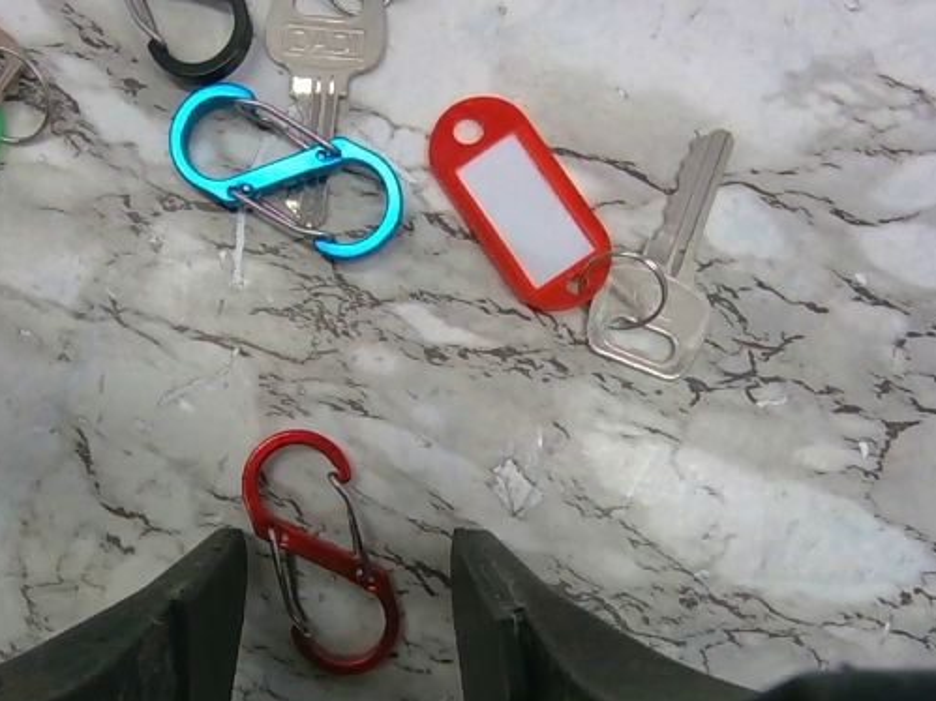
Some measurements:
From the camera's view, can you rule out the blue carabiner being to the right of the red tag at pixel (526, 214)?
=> yes
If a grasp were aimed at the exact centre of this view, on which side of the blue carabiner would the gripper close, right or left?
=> right
